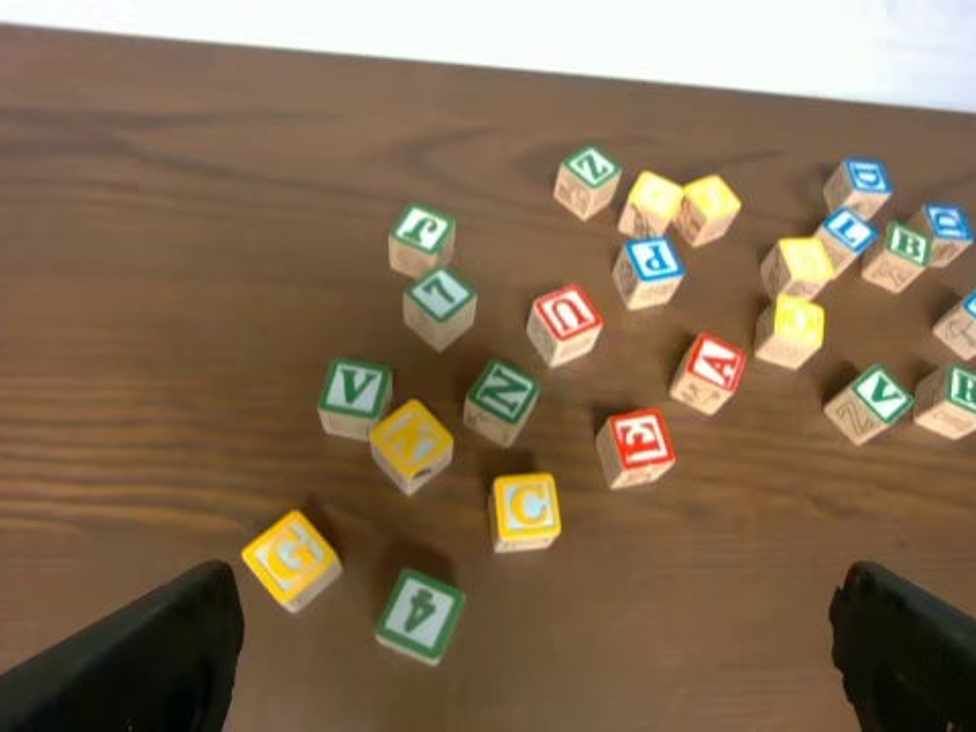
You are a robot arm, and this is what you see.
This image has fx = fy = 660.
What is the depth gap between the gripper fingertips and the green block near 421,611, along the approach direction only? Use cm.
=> Along the tool axis, the green block near 421,611 sits beyond the tool tip by 13.9 cm.
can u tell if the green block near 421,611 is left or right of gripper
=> The green block near 421,611 lies to the gripper's left.
